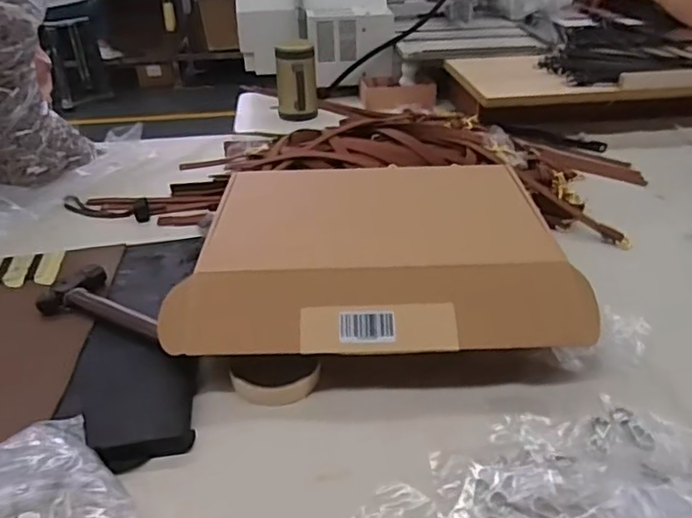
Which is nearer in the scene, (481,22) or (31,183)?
(31,183)

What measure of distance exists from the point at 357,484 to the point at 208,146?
0.779 metres

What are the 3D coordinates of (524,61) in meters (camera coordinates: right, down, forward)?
(0.379, -0.420, 1.301)

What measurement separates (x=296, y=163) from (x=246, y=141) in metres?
0.208

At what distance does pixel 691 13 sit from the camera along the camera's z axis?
1.574m

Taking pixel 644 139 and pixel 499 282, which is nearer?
pixel 499 282

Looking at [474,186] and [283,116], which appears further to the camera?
[283,116]

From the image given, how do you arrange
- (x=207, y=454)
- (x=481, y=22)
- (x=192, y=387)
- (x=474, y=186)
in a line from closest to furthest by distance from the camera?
1. (x=207, y=454)
2. (x=192, y=387)
3. (x=474, y=186)
4. (x=481, y=22)

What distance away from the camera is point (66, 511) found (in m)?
0.400

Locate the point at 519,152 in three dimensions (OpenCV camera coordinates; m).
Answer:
(0.249, -0.153, 0.884)

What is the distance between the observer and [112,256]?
0.759 m

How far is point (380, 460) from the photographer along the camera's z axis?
1.611 feet

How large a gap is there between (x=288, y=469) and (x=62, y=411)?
0.675 feet

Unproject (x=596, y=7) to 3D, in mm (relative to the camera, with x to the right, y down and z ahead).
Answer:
(718, -720, 1758)

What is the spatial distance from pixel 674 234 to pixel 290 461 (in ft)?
2.015

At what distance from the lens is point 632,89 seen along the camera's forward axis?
3.688 ft

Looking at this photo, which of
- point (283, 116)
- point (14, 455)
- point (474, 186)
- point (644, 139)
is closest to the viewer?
point (14, 455)

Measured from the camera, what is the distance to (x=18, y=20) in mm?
854

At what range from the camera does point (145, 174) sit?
1.016 meters

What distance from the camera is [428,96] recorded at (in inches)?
54.14

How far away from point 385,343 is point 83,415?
263 millimetres

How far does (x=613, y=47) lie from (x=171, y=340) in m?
1.220

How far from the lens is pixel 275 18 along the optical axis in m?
1.469
